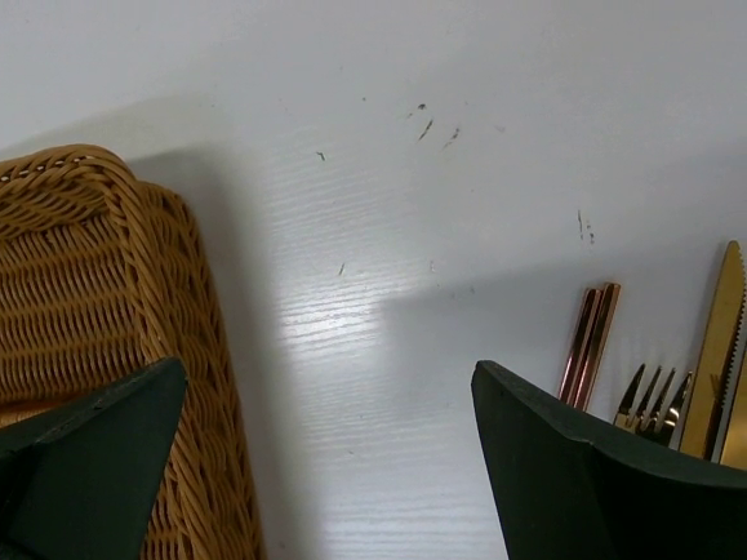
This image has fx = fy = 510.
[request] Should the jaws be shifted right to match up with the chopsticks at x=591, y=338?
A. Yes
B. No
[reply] A
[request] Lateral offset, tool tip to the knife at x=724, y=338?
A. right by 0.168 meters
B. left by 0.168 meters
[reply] A
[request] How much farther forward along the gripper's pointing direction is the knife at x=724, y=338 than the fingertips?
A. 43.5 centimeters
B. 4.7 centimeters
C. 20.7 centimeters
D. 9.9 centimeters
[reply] B
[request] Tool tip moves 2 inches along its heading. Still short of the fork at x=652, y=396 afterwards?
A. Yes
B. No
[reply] B
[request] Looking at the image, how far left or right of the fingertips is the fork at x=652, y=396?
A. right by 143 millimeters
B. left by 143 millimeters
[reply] A
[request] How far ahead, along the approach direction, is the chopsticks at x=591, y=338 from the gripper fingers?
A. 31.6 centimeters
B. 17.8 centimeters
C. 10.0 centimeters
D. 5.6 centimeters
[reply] D
